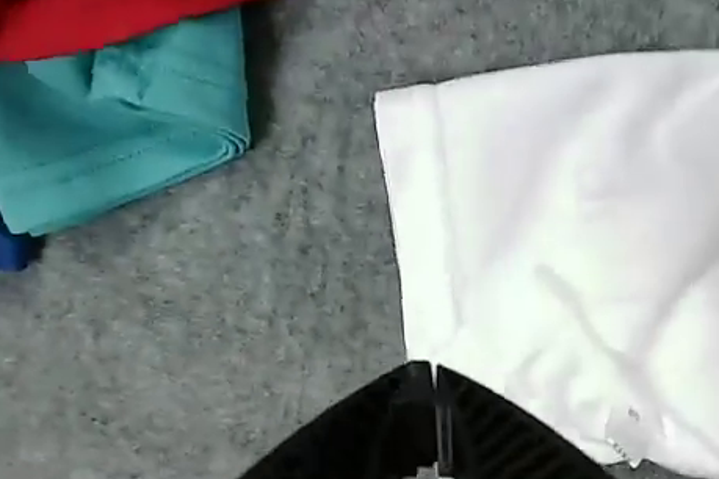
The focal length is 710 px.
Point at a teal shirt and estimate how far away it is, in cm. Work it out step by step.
Location: (91, 132)
Endpoints: (99, 51), (132, 199)
Span in the image = sqrt((132 - 99)**2 + (199 - 51)**2) = 152 px
Real span ~ 4.7 cm
Depth = focal length * real span / span in the image = 710 * 4.7 / 152 = 22.0 cm
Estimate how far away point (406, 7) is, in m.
0.24
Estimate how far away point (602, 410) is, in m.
0.25
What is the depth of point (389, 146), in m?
0.24
